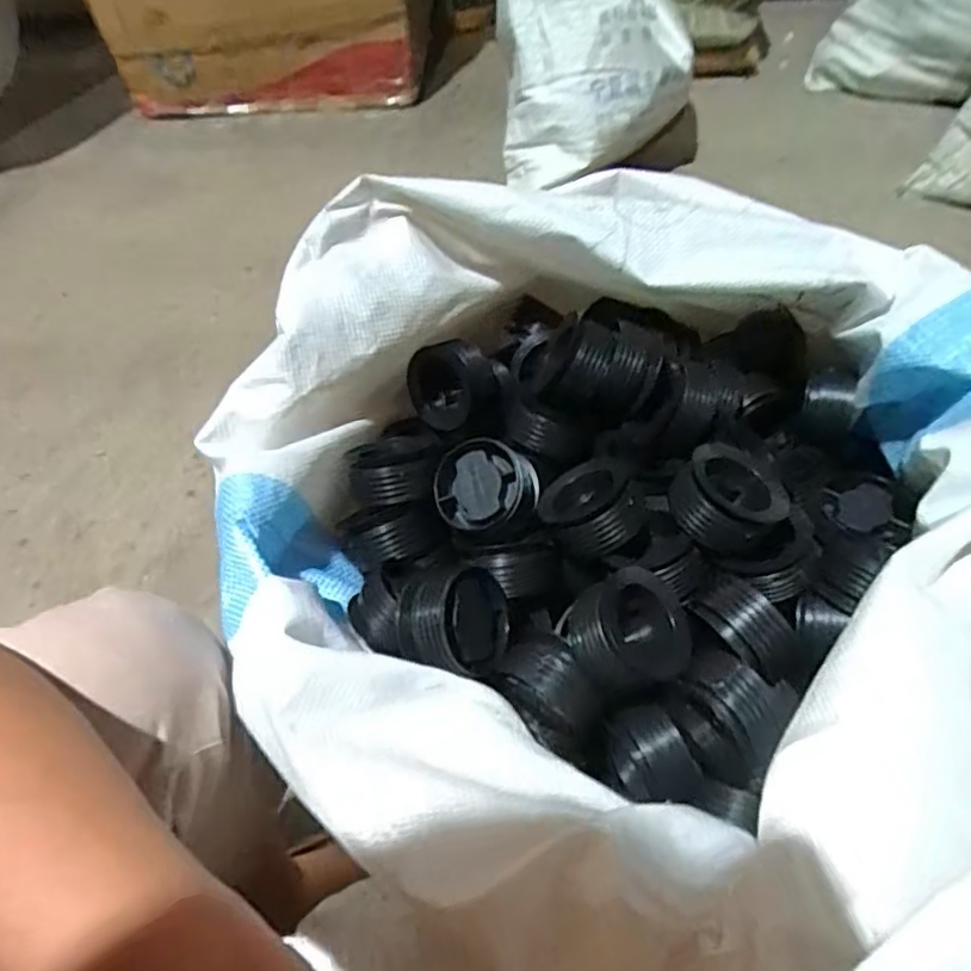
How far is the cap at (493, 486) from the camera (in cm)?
44.2
